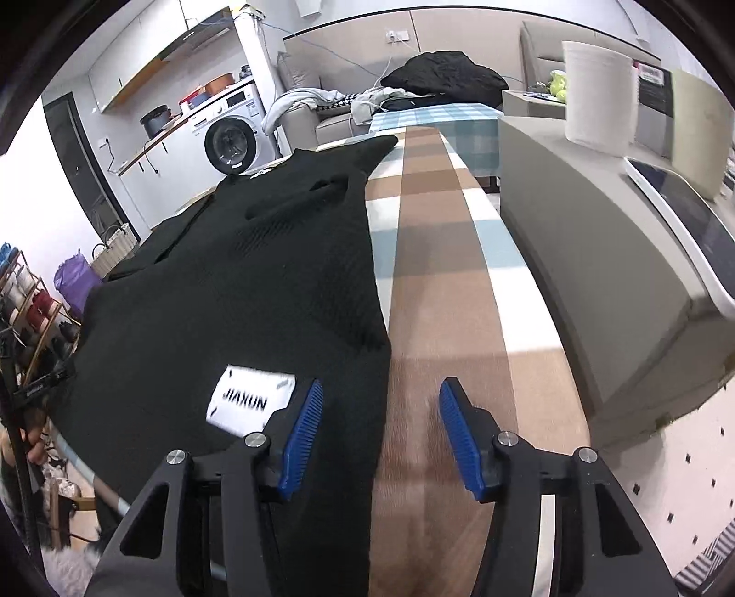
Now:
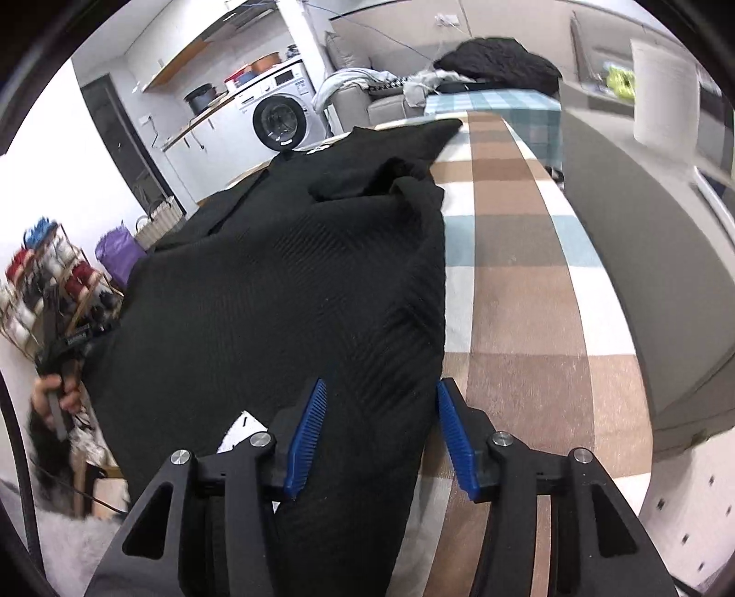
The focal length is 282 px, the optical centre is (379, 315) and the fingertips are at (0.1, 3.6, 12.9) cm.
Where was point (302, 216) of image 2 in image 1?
[246, 237]
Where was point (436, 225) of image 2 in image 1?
[365, 239]
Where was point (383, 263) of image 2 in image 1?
[318, 276]
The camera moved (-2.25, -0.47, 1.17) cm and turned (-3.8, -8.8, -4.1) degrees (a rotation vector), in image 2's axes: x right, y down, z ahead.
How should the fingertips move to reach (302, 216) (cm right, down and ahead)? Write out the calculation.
Same point in image 1: (246, 237)
Lens distortion: too large to triangulate
Depth by eye ≈ 23.3 cm
Right of the camera ≈ -6.8 cm
Down from the camera ≈ -8.9 cm
Offset = (right, down, depth) - fingertips = (-6.8, -8.9, 23.3) - (0.1, 3.6, 12.9) = (-6.9, -12.5, 10.4) cm
Between the fingers? no
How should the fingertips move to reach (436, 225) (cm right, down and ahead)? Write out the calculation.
Same point in image 1: (365, 239)
Lens distortion: too large to triangulate
Depth by eye ≈ 17.8 cm
Right of the camera ≈ 3.8 cm
Down from the camera ≈ -6.0 cm
Offset = (right, down, depth) - fingertips = (3.8, -6.0, 17.8) - (0.1, 3.6, 12.9) = (3.7, -9.6, 4.9) cm
Between the fingers? no
